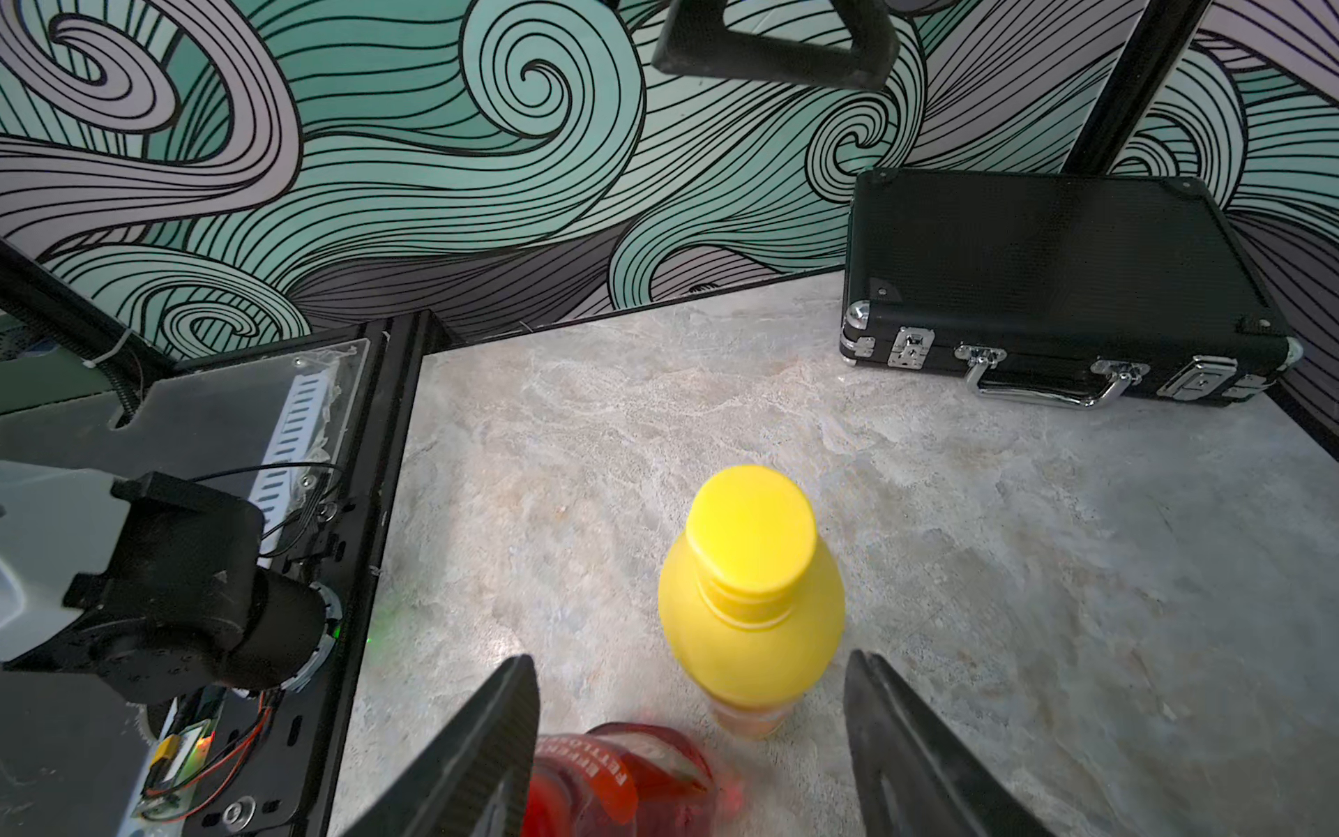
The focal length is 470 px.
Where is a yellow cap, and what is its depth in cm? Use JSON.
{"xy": [750, 533], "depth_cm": 9.8}
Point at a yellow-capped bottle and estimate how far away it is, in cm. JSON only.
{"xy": [750, 582], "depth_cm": 9.3}
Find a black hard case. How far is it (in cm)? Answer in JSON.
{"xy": [1071, 271], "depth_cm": 37.8}
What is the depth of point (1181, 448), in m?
0.35
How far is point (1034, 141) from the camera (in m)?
0.49
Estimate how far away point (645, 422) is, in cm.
41.8
